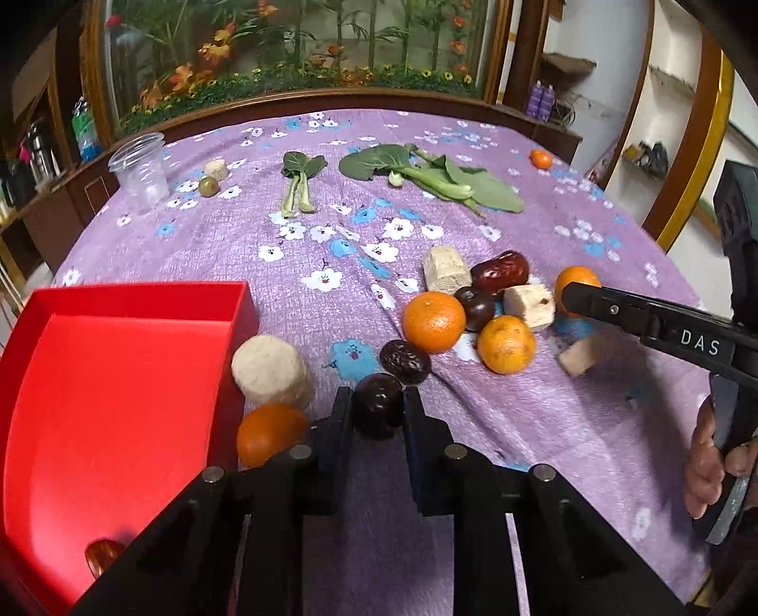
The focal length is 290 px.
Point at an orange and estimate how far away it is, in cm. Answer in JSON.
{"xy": [432, 317], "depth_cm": 14.5}
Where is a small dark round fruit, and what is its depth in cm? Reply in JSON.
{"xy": [401, 358], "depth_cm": 14.1}
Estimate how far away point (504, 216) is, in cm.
27.1
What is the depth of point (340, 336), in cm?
16.6
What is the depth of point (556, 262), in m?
0.231
